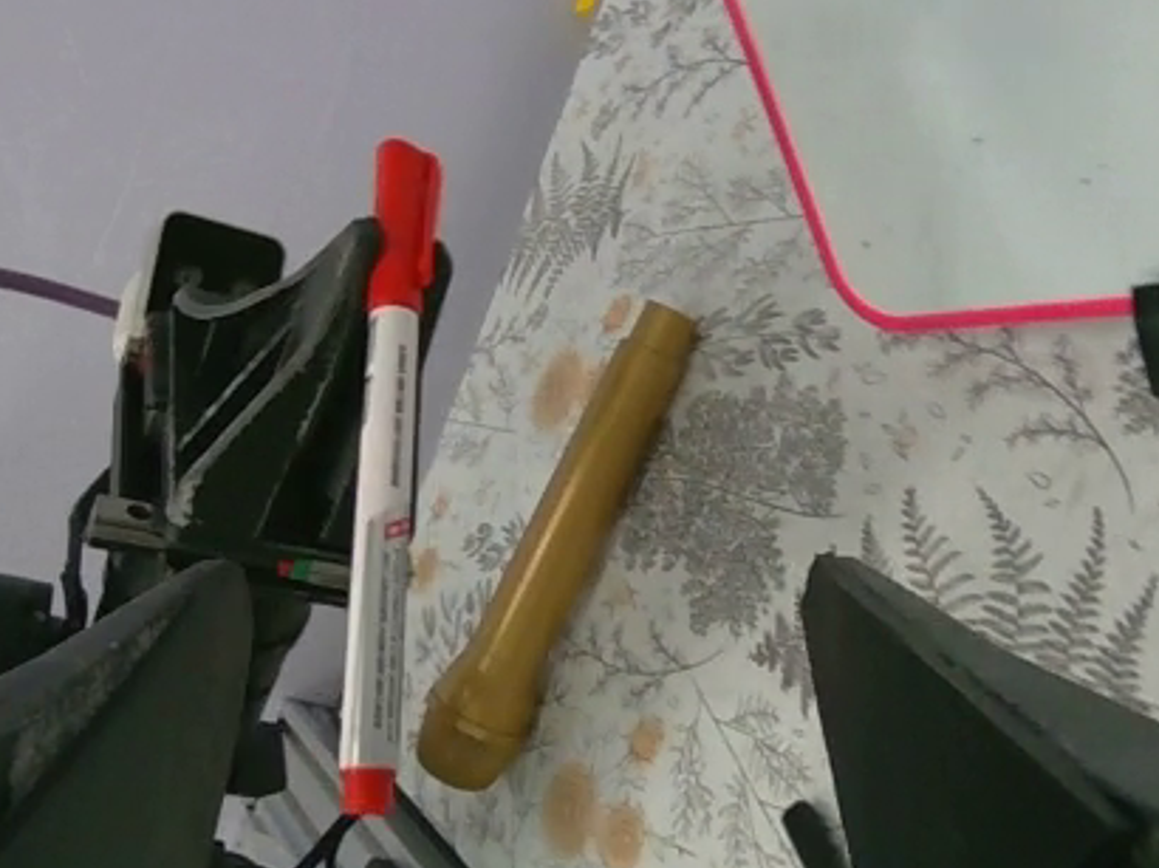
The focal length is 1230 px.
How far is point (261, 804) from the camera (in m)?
0.804
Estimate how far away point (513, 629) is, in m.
0.541
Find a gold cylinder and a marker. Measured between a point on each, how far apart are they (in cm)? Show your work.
Gold cylinder: at (558, 547), depth ≈ 53.9 cm
Marker: at (383, 487), depth ≈ 24.2 cm
Difference in the image plane ≈ 5.6 cm
Depth difference = 53.9 − 24.2 = 29.7 cm
Distance = √(difference in the image plane² + depth difference²) = √(5.6² + 29.7²) = 30.2 cm
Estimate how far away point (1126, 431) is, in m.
0.350
